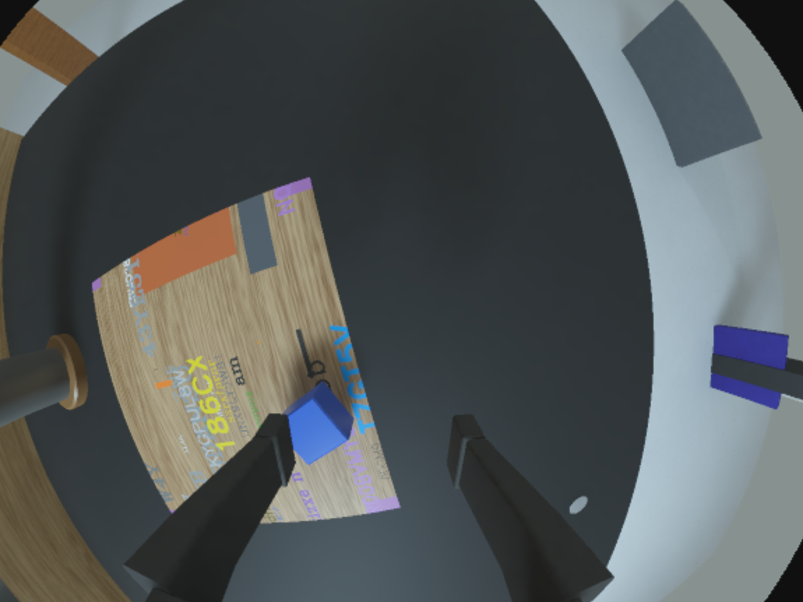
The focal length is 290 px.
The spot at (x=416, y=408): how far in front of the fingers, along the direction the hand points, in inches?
~3.5 inches
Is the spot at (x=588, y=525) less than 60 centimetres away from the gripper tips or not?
yes
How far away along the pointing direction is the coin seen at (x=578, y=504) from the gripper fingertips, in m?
~0.069 metres
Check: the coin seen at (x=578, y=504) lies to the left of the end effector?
no
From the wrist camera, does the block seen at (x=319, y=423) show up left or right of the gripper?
left
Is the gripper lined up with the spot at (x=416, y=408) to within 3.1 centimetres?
no
